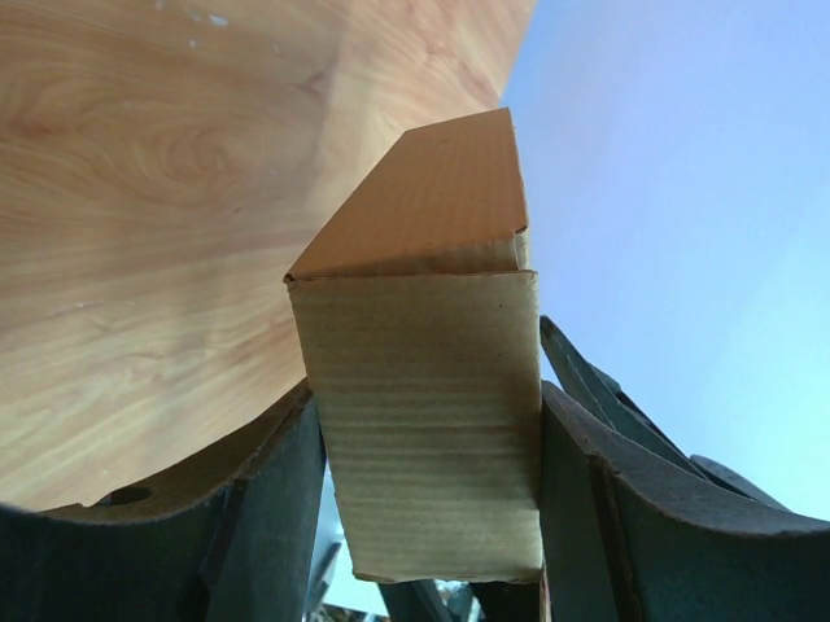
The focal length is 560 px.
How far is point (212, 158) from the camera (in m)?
0.20
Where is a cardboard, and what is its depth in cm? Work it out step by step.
Position in the image: (411, 279)
Edge pixels: (307, 375), (537, 342)
Span in pixels = sqrt((537 - 307)**2 + (375 - 342)**2) = 232 px
Physical span ~ 4.9 cm
Depth = focal length * physical span / span in pixels = 560 * 4.9 / 232 = 11.8 cm
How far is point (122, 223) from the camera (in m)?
0.17
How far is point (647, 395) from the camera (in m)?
0.83
